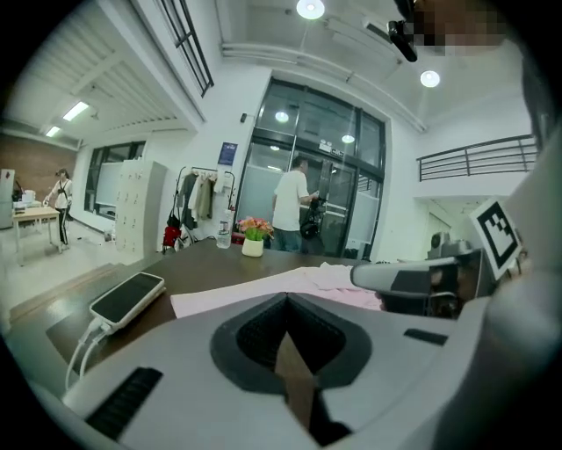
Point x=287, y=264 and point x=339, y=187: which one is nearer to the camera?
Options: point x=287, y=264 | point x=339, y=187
point x=287, y=264
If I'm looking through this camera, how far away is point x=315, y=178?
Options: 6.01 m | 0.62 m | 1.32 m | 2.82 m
2.82 m
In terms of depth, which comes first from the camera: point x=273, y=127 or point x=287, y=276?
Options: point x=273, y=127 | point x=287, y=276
point x=287, y=276
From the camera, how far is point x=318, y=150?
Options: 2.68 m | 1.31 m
2.68 m
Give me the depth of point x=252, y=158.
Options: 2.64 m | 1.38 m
2.64 m
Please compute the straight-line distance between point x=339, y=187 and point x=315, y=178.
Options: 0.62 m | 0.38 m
0.62 m
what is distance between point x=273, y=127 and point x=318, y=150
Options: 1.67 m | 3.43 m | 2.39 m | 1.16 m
1.16 m
